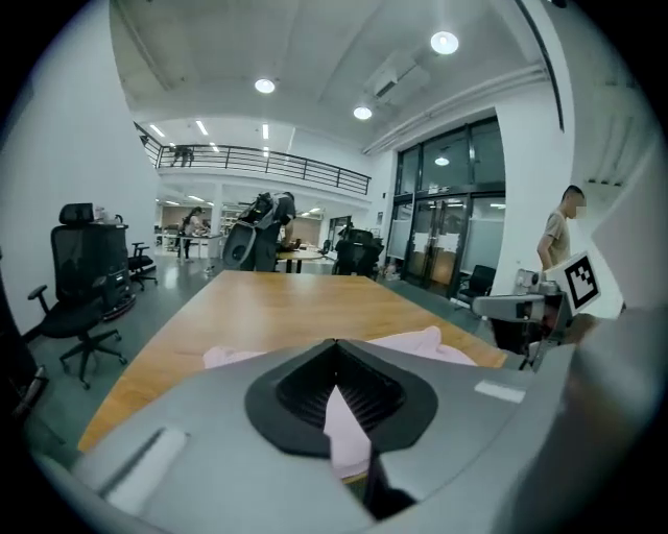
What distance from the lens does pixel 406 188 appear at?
4.84 metres

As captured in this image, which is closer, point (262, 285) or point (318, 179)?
point (262, 285)

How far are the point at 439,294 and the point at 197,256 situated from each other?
7203 mm

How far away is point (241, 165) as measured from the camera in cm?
427.7

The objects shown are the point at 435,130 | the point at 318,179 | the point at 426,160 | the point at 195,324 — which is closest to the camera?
the point at 195,324

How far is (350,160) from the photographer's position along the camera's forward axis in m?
5.66

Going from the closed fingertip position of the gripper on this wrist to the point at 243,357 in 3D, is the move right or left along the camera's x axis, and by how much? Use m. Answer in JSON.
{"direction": "left", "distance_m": 0.191}

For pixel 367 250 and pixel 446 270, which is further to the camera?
pixel 446 270

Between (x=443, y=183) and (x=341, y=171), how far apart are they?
3.63 meters

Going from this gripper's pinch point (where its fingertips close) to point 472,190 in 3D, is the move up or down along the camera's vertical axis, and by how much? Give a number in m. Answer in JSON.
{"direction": "up", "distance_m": 1.743}

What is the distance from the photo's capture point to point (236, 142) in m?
5.20

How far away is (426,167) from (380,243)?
3.42 metres

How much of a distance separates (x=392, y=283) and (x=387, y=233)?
1960 mm

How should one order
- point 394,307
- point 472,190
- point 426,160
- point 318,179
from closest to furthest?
point 394,307 < point 472,190 < point 426,160 < point 318,179

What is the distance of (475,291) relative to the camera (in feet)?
8.38

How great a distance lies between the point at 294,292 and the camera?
727 millimetres

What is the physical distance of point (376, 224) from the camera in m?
5.64

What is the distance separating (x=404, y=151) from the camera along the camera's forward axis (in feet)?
15.55

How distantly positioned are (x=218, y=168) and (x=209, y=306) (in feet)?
18.39

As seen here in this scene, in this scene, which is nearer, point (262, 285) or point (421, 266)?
point (262, 285)

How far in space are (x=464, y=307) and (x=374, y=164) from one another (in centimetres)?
605.9

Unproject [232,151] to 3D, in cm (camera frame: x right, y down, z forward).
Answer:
(-333.3, -376.0, 408.1)

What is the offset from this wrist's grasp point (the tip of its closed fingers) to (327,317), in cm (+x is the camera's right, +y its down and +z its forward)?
(-2.5, 13.6, 42.9)

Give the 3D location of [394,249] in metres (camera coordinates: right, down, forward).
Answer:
(2.143, -0.496, 5.250)

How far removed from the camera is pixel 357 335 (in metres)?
0.46

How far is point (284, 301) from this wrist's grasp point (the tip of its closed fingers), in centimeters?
55.2

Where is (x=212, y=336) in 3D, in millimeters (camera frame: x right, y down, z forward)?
(-315, 191, 336)
